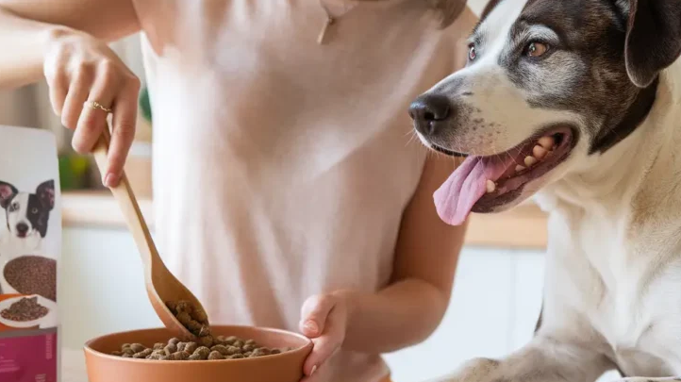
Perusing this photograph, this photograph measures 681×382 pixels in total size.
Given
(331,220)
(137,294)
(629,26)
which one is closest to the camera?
(629,26)

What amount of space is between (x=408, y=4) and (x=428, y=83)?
0.48ft

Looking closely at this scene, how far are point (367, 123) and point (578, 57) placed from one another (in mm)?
429

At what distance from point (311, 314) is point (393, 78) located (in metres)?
0.53

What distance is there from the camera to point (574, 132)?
1.16 m

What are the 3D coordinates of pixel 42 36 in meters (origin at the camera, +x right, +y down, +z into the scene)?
(-0.41, -0.21, 1.23)

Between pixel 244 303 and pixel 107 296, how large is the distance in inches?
66.9

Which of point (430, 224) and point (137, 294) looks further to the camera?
point (137, 294)

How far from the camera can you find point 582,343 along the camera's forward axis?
4.10ft

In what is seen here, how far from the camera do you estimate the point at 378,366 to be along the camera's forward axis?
1599 mm

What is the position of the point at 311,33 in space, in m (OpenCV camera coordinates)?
(-0.05, -0.26, 1.52)

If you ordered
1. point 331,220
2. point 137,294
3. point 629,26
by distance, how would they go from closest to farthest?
point 629,26
point 331,220
point 137,294

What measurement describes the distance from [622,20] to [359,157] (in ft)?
1.62

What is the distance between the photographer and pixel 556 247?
127 cm

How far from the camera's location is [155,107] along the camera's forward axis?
65.0 inches

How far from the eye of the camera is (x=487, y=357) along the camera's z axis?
3.88ft

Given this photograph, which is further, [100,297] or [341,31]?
[100,297]

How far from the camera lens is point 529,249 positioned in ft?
8.49

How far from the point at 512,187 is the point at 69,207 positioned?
2.31 metres

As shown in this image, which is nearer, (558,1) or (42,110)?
(558,1)

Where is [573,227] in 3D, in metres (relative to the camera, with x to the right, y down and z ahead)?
(0.32, 0.05, 1.23)

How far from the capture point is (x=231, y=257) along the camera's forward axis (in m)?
1.53

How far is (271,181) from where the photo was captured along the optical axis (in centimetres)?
152
